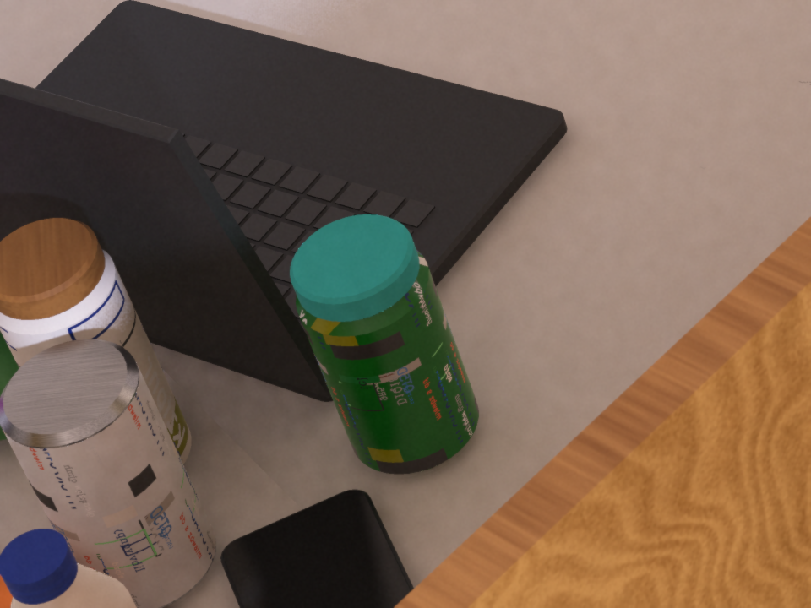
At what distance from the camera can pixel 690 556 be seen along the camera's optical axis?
1.000 meters

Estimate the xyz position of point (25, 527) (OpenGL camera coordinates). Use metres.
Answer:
(-0.183, -0.108, -1.485)

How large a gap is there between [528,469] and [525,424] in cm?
3.0

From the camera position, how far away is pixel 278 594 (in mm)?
1396

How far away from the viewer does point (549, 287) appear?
4.958ft

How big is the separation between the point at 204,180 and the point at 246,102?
0.299 m

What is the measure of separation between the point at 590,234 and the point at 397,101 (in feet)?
0.504

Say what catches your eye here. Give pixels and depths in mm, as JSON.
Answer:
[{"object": "can", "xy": [108, 469], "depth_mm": 1356}, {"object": "jar", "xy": [383, 344], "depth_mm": 1380}]

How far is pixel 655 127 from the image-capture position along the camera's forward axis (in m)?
1.577

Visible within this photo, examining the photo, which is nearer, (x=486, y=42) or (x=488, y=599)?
(x=488, y=599)

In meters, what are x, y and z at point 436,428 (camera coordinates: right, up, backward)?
(0.014, -0.058, -1.422)

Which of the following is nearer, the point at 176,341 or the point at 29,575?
the point at 29,575

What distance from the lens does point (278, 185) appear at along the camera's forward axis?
1602 mm

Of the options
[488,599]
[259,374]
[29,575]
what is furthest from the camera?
[259,374]

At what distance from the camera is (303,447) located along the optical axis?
4.844ft

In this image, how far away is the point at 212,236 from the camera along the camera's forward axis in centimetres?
139.8

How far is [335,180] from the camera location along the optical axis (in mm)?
1591

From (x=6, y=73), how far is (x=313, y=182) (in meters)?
0.257
